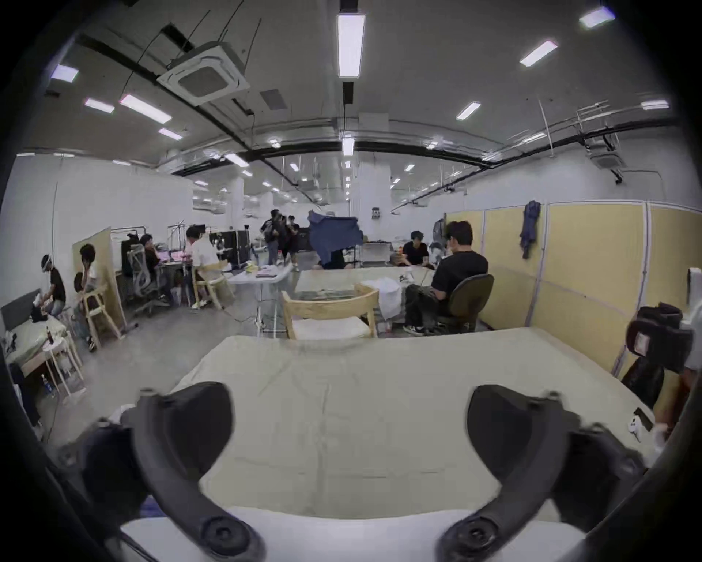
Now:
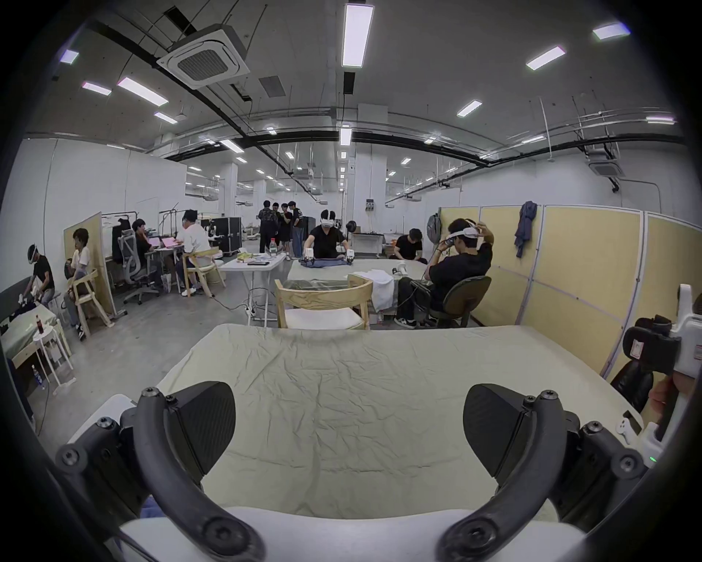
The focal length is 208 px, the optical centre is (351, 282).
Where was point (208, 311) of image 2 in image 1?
[218, 323]
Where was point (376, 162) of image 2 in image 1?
[380, 170]
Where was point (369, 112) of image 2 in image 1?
[370, 120]
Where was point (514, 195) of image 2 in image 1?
[518, 196]
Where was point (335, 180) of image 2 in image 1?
[341, 189]
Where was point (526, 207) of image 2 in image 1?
[529, 207]
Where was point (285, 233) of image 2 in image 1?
[293, 245]
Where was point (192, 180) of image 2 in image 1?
[199, 194]
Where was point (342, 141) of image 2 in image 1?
[344, 150]
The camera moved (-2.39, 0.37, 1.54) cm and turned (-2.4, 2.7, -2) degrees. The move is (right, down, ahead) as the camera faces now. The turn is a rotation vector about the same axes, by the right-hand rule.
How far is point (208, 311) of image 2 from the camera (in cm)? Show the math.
In image 1: (218, 323)
Lens distortion: too large to triangulate
Depth ≈ 216.8 cm
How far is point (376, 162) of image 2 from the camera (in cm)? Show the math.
In image 1: (380, 170)
Lens distortion: too large to triangulate
Depth ≈ 589.1 cm
